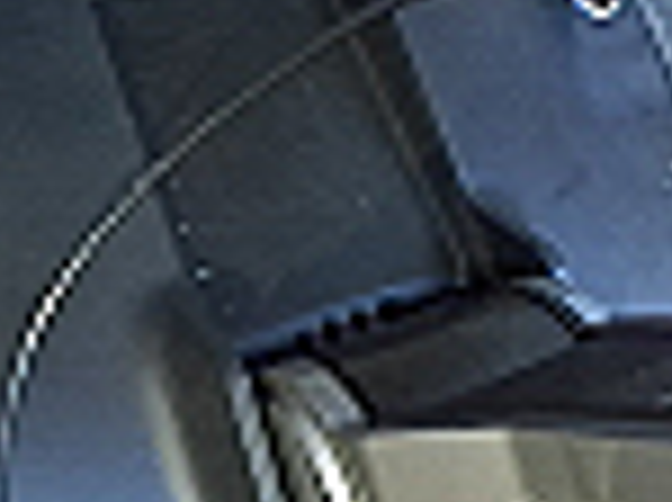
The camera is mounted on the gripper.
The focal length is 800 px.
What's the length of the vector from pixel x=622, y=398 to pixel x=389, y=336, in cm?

Just about 14.6cm.

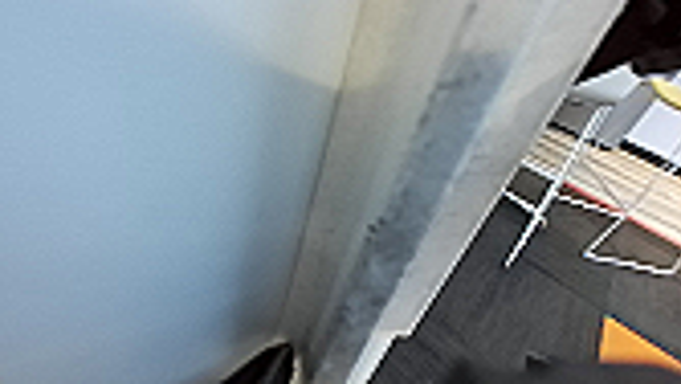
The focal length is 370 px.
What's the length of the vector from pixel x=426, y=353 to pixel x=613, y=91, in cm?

Just about 108.6cm.

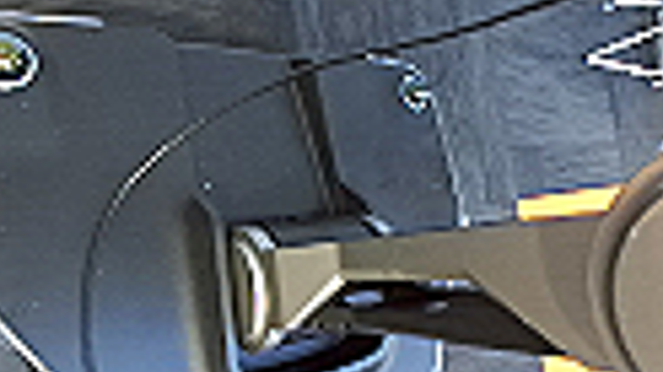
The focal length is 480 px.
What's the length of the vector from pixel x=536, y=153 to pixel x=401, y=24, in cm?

Just about 56.6cm.

